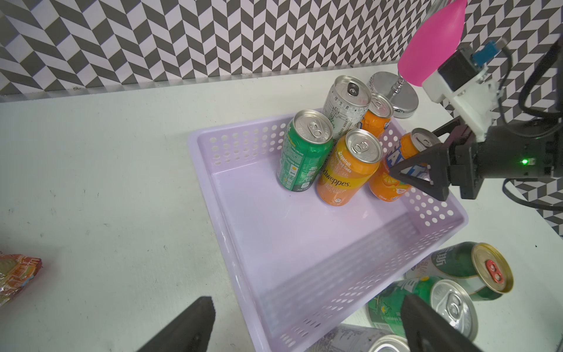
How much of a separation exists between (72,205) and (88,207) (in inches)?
0.65

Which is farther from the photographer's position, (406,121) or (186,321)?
(406,121)

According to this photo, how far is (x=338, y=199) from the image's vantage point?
12.69 inches

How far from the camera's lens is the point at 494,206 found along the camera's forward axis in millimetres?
464

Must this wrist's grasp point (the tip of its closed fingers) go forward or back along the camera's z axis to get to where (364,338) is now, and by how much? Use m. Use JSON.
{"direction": "forward", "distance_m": 0.053}

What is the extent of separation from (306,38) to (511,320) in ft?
2.184

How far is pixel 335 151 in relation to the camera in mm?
270

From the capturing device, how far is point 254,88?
43.6 cm

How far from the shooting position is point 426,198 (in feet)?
1.145

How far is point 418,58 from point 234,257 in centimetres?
44.2

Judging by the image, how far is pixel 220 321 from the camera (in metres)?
0.237

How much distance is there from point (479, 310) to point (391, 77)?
1.807ft

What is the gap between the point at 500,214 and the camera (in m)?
0.458

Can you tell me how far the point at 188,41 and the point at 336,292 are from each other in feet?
1.553

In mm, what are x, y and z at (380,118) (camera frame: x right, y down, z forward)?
(127, -102, 307)

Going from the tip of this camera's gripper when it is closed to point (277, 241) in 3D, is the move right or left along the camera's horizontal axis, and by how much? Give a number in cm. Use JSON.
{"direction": "left", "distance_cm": 3.3}

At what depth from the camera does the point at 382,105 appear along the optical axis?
319 mm

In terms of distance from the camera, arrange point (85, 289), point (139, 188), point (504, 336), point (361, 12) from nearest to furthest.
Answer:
point (85, 289) < point (139, 188) < point (504, 336) < point (361, 12)

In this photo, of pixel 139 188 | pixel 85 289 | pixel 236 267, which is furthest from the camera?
pixel 139 188

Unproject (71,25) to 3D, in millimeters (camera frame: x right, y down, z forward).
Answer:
(-321, -216, 280)

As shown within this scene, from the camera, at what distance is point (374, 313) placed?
26.7 centimetres

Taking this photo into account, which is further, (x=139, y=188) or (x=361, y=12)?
(x=361, y=12)

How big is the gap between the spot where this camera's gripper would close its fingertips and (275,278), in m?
0.193

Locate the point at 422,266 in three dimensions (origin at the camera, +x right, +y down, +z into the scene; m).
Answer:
(0.181, 0.106, 0.291)

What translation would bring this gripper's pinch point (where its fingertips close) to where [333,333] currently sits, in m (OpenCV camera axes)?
(0.033, 0.082, 0.099)

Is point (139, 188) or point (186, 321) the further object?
point (139, 188)

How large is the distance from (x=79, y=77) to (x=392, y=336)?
0.539 metres
